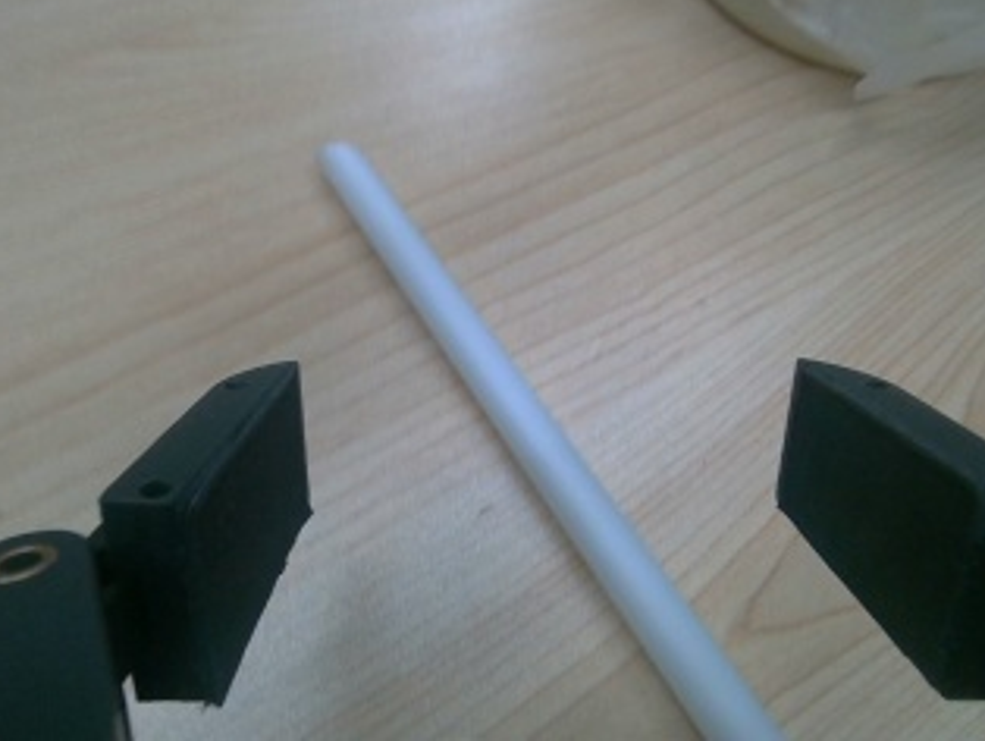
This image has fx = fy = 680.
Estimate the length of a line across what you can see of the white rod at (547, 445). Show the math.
Actual size ~ 1.1 cm
Opposite edges: (522, 463), (563, 434)
Apparent size = sqrt((563 - 522)**2 + (463 - 434)**2) = 50 px
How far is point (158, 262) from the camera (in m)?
0.18
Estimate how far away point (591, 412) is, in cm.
16.3
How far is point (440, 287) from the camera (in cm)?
16.8
